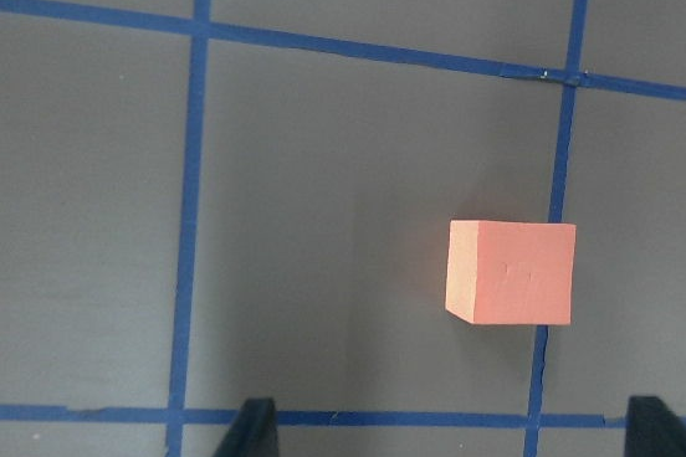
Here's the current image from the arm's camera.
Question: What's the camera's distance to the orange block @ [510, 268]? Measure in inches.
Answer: 11.8 in, roughly.

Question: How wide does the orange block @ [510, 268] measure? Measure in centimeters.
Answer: Probably around 5.2 cm.

